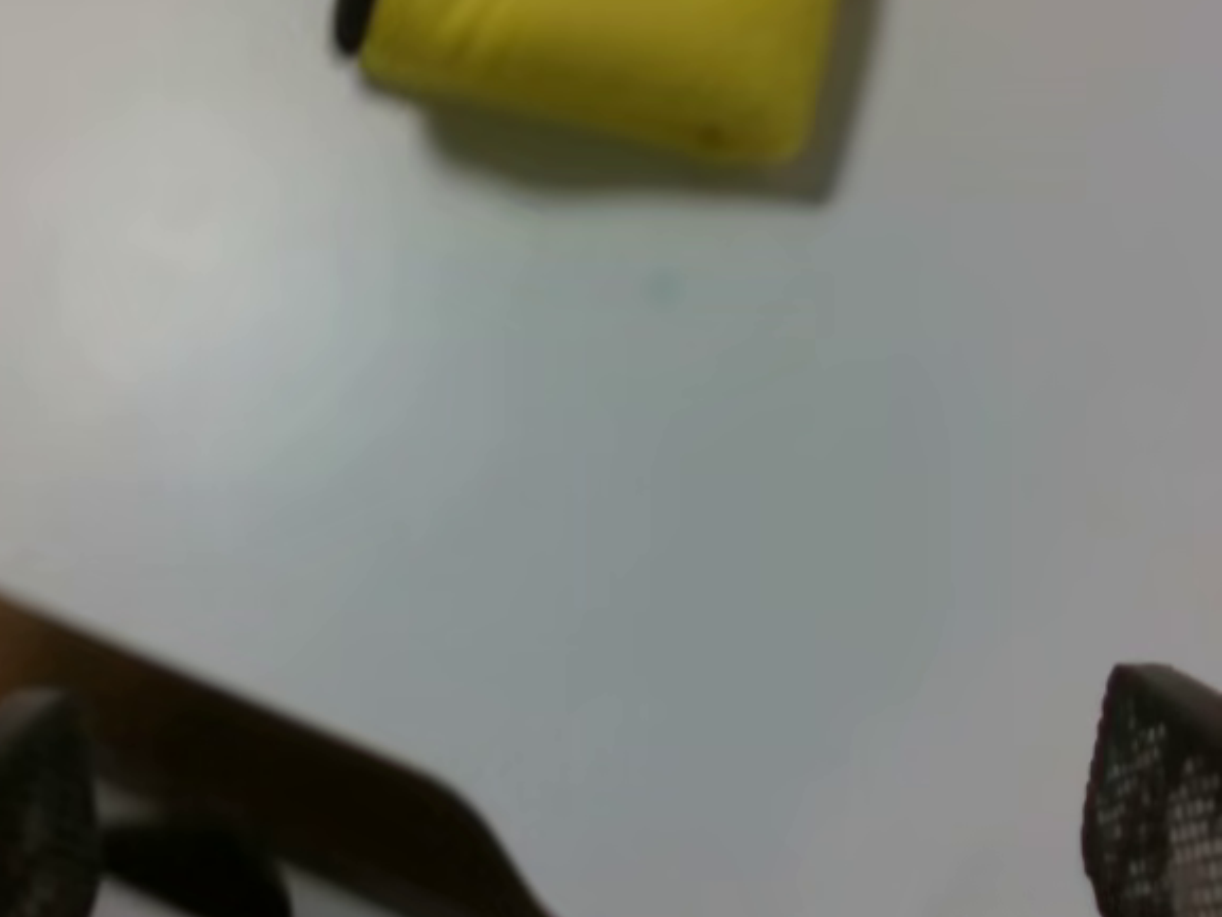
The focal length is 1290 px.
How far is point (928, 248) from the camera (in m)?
0.395
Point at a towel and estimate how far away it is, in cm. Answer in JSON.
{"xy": [608, 28], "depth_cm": 38.6}
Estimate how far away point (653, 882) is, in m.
0.371
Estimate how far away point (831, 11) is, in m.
0.382
